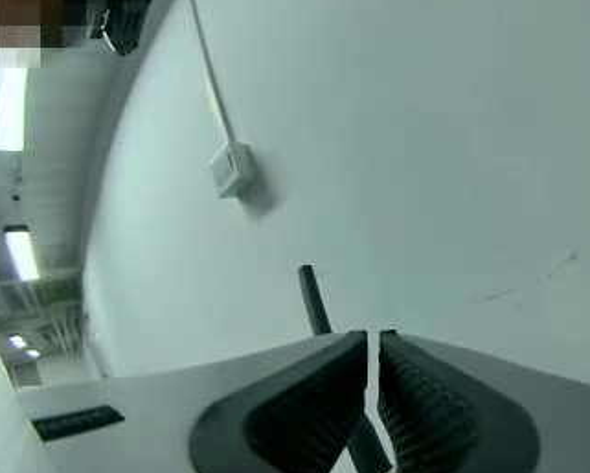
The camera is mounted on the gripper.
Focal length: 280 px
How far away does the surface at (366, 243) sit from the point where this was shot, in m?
0.402 m
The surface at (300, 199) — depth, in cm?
47.8 cm
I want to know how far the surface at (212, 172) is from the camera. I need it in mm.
578 mm
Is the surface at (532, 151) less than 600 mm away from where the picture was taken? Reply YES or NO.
YES
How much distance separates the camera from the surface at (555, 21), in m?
0.165 m
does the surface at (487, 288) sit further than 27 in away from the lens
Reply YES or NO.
NO
